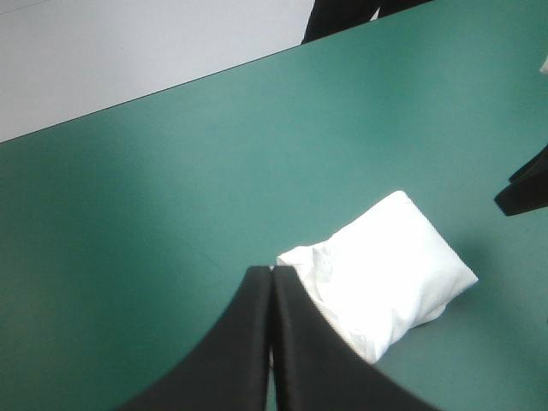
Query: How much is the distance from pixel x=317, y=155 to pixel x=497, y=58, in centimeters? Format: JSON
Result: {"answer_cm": 35.0}
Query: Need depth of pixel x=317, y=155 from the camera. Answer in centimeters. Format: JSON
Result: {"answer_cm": 60.5}
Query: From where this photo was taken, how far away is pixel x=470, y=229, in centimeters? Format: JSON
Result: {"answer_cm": 53.4}
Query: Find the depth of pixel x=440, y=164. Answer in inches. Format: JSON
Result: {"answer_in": 23.1}
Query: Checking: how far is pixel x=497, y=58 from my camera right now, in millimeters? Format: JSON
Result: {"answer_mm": 690}
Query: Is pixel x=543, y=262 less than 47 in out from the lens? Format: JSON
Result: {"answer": true}
